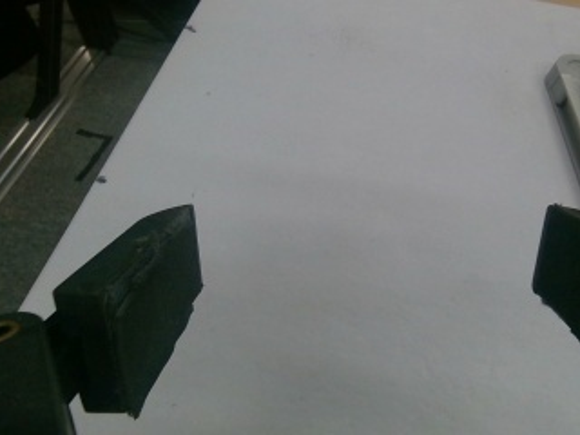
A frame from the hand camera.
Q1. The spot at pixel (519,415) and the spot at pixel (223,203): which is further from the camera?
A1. The spot at pixel (223,203).

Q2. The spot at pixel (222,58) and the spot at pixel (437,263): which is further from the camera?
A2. The spot at pixel (222,58).

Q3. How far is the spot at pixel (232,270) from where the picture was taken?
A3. Approximately 0.158 meters.

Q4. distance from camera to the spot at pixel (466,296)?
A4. Approximately 0.155 meters.

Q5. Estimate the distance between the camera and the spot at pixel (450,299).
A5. Approximately 0.154 meters.

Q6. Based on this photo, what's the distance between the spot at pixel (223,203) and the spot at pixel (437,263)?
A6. Approximately 0.096 meters.

